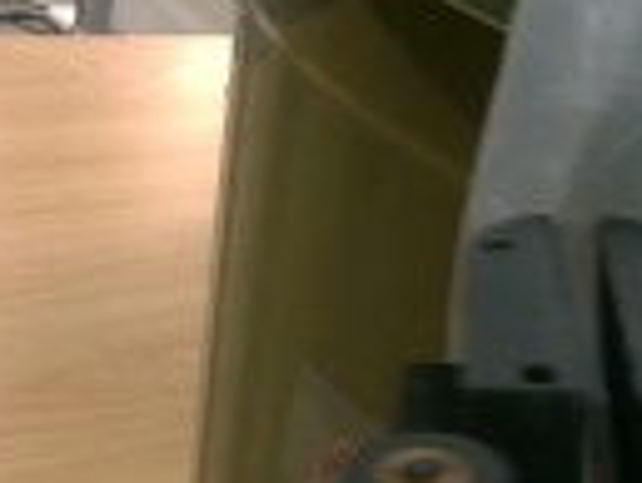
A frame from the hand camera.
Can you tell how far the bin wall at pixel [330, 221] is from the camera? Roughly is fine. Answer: Seen from the camera, the bin wall at pixel [330, 221] lies at a depth of 16 centimetres.
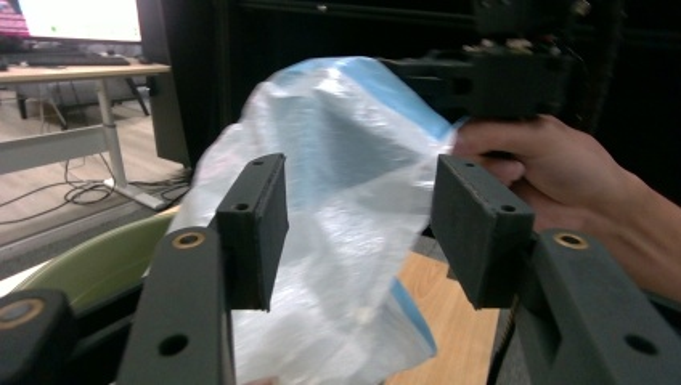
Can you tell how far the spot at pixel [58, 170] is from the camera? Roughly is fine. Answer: Seen from the camera, the spot at pixel [58, 170] lies at a depth of 217 centimetres.
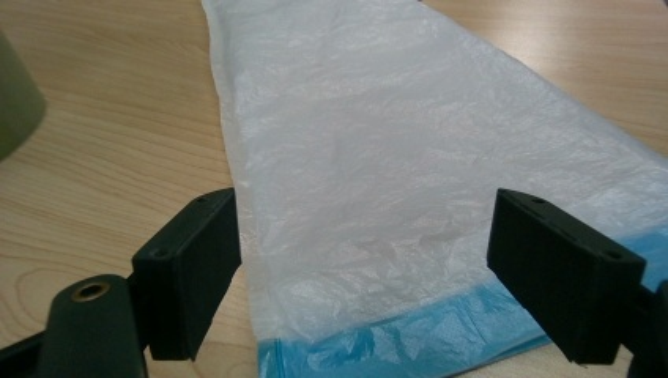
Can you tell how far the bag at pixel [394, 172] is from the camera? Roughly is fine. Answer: Seen from the camera, the bag at pixel [394, 172] lies at a depth of 19 centimetres.
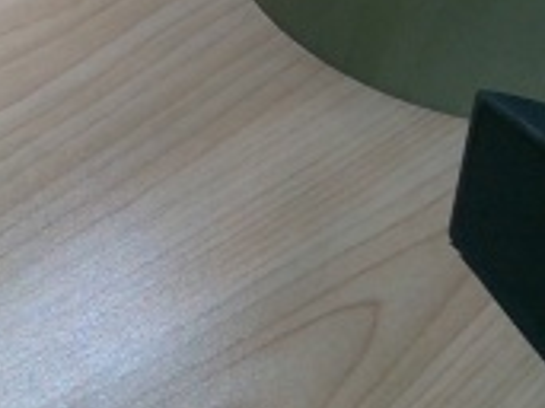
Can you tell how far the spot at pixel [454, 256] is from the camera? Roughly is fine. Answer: Seen from the camera, the spot at pixel [454, 256] lies at a depth of 18 centimetres.
